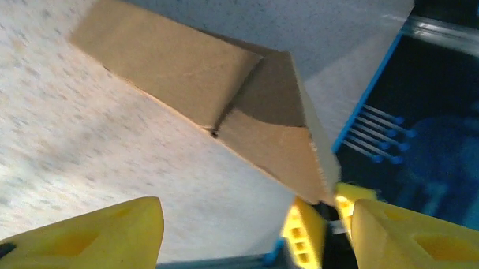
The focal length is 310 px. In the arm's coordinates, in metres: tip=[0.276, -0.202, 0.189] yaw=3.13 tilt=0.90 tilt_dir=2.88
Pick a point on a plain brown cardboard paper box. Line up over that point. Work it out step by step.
Plain brown cardboard paper box: pixel (241, 90)
Spot straight below the gripper: (31, 43)
Offset right in the picture ≈ 0.036 m
Offset up in the picture ≈ 0.009 m (measured in the arm's xy plane; from this camera angle, the point appears below the landing spot)
Picture right, in the arm's axes = (cos(yaw), sin(yaw)) = (cos(3.13), sin(3.13)) = (-1.000, 0.012)
Picture up, in the arm's axes = (-sin(yaw), cos(yaw)) = (-0.012, -1.000)
Move = offset right · picture right + offset up · picture up = 0.036 · (-1.000, 0.012) + 0.009 · (-0.012, -1.000) = (-0.036, -0.009) m
Target = tip + move = (0.276, -0.202) + (-0.036, -0.009) = (0.240, -0.211) m
Distance to move = √((-0.036)² + (-0.009)²) = 0.037 m
Lined up before the move (within 0.02 m)? 0.037 ≥ 0.02, so no
